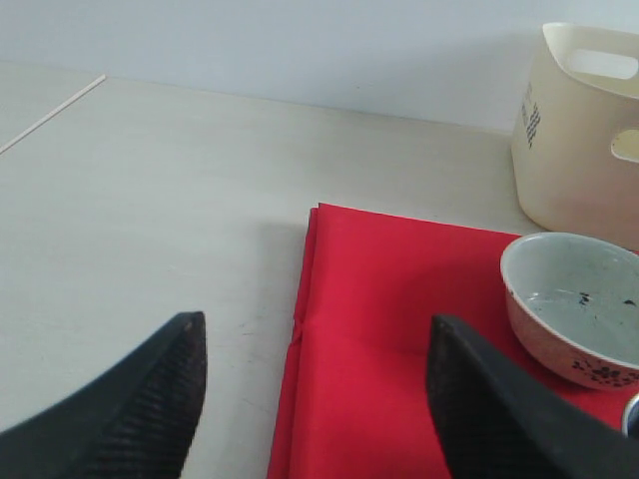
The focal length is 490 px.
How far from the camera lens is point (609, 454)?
6.5 cm

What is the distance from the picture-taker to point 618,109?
376 millimetres

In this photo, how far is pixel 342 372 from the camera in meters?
0.301

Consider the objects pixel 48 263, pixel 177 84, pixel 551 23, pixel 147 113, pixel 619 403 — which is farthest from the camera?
pixel 177 84

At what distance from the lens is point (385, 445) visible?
0.269 metres

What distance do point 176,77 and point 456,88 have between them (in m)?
0.376

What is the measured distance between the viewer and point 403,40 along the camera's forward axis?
1.994ft

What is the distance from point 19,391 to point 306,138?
0.395 m

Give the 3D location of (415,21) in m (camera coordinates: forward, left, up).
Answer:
(0.594, -0.118, 0.235)

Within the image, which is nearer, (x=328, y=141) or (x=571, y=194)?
(x=571, y=194)

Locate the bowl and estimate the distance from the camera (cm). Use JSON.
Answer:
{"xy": [574, 299], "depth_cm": 36.4}

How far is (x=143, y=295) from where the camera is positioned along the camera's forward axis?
0.361 meters

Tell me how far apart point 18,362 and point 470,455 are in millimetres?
305

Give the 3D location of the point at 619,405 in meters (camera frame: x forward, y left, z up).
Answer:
(0.302, -0.184, -0.115)

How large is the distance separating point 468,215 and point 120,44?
0.502m

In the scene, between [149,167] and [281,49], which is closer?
[149,167]

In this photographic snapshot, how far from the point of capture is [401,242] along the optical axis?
15.90 inches

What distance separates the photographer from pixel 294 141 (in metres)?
0.583
